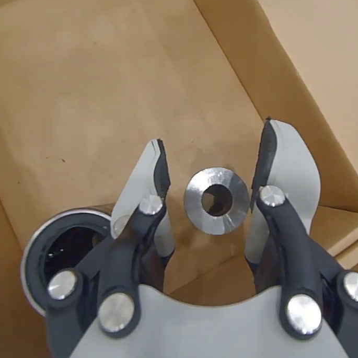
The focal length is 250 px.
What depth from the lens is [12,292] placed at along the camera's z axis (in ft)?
0.553

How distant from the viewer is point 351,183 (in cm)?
13.7

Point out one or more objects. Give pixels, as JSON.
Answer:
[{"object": "small metal ring", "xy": [215, 200]}, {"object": "black ring", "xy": [53, 248]}]

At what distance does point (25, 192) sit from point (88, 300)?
0.147 metres

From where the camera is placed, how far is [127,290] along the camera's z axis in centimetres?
6.9

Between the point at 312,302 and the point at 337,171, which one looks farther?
the point at 337,171

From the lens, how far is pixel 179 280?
19.1 centimetres

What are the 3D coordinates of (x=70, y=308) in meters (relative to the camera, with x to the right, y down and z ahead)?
(-0.028, 0.033, 0.074)

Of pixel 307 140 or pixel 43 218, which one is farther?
pixel 43 218

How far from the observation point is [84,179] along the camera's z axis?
0.645 feet

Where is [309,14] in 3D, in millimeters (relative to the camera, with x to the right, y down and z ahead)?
(89, -116, 148)

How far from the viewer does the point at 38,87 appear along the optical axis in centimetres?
20.0

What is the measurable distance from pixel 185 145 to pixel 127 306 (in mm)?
143

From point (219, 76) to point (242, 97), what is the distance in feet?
0.084

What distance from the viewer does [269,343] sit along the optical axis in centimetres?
5.6

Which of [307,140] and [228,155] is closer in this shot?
[307,140]

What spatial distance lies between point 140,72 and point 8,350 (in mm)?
189

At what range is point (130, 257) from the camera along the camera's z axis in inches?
3.07
